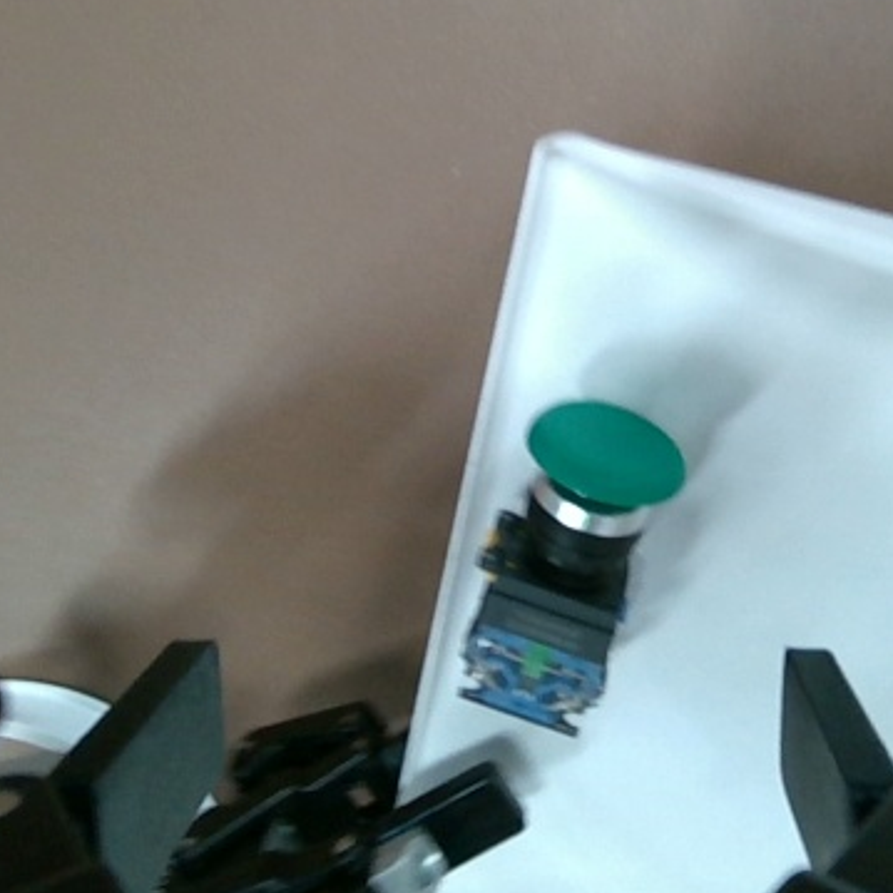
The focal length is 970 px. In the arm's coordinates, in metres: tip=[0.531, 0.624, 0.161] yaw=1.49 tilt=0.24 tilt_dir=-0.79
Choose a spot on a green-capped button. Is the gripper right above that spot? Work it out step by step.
Green-capped button: at (603, 453)
Where the gripper would land: (573, 479)
Offset right in the image ≈ 0.007 m
Offset up in the image ≈ 0.005 m
Image right, in the arm's axes = (cos(yaw), sin(yaw)) = (cos(1.49), sin(1.49)) = (0.081, 0.997)
Image up, in the arm's axes = (-sin(yaw), cos(yaw)) = (-0.997, 0.081)
Move = offset right × image right + offset up × image up = 0.007 × (0.081, 0.997) + 0.005 × (-0.997, 0.081) = (-0.004, 0.007) m
Target = tip + move = (0.531, 0.624) + (-0.004, 0.007) = (0.527, 0.631) m
Length of the move = √((-0.004)² + 0.007²) = 0.008 m
Lined up (within 0.02 m)? 0.008 < 0.02, so yes
